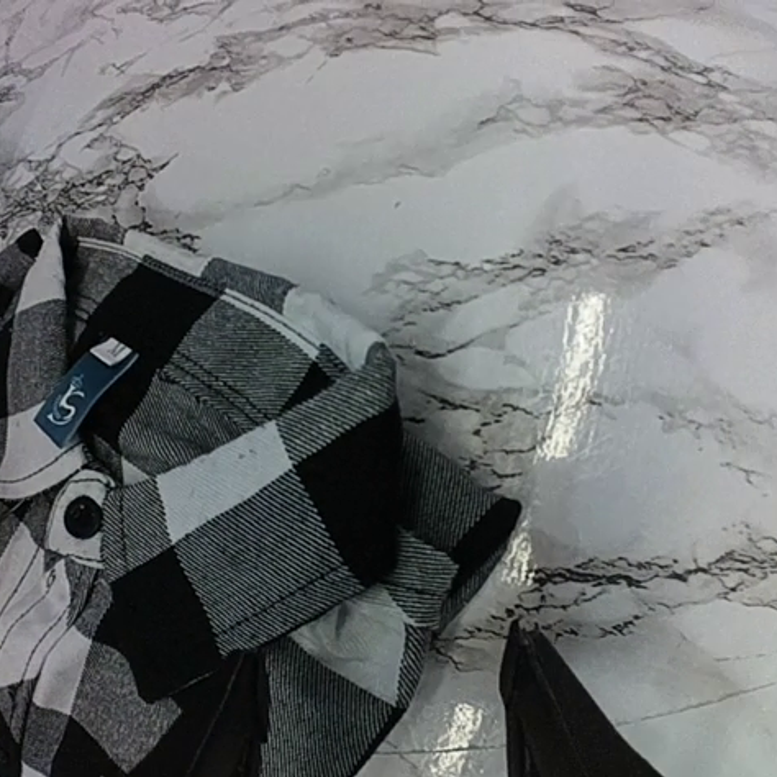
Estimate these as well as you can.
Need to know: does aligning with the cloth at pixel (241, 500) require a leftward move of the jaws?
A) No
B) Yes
B

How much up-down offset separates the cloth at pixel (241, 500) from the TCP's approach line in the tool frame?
1.3 centimetres up

